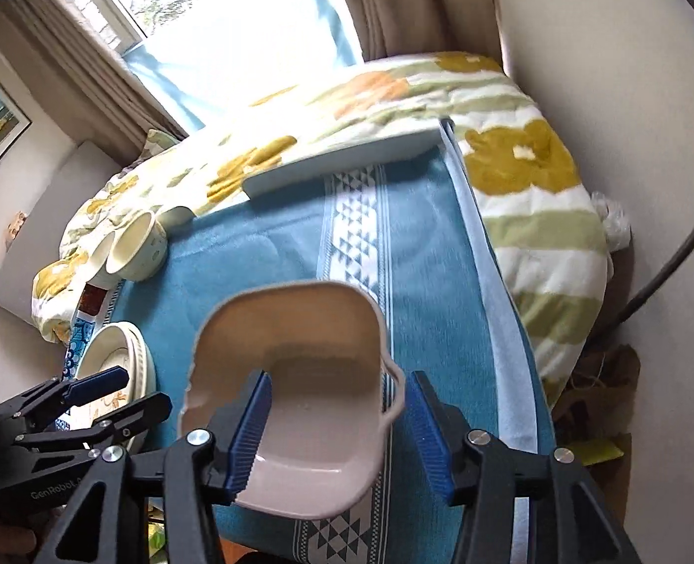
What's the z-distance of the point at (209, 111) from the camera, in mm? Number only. 1361
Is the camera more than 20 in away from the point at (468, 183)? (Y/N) N
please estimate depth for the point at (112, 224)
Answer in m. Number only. 0.96
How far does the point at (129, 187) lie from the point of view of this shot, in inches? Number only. 43
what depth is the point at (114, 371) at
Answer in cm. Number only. 17
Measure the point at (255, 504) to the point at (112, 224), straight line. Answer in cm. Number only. 128
